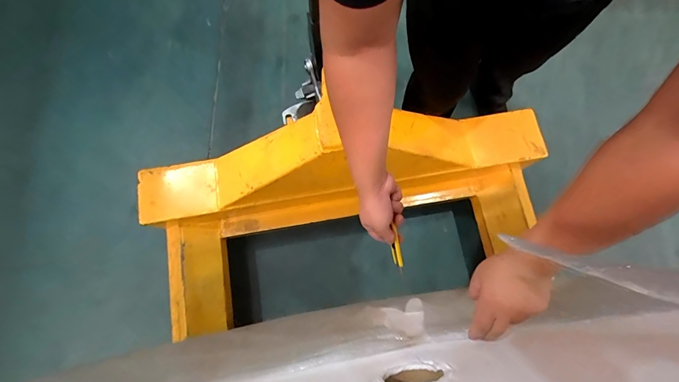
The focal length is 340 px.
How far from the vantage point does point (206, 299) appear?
916mm

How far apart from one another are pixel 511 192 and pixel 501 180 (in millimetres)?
45

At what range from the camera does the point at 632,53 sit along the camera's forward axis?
1280 mm

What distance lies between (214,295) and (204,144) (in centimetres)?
92.3

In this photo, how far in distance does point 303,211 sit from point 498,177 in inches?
23.82

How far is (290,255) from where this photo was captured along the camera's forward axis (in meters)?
1.131

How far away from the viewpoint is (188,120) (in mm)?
1539

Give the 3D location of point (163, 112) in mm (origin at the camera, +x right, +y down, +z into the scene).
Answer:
(-741, -330, 1416)

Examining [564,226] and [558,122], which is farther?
[558,122]

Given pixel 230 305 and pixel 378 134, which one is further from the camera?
pixel 230 305

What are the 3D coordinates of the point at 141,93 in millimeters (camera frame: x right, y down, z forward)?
(-770, -377, 1310)

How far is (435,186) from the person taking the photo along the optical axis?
105.7 centimetres

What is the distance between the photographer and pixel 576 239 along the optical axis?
0.333m

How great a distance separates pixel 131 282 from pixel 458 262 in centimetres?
105.7

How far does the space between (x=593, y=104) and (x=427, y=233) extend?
85.0 cm

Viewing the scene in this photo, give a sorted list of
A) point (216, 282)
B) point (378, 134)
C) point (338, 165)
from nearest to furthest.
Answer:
point (378, 134) < point (338, 165) < point (216, 282)

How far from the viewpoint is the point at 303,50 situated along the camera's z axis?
1.438m

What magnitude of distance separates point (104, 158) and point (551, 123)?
177.8 cm

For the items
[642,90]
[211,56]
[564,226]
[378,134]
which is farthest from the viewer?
[211,56]

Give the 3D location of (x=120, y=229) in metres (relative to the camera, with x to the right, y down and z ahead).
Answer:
(-0.742, 0.130, 1.141)

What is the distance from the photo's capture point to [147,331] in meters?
1.018

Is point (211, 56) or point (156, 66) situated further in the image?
point (211, 56)

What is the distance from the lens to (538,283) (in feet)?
1.333
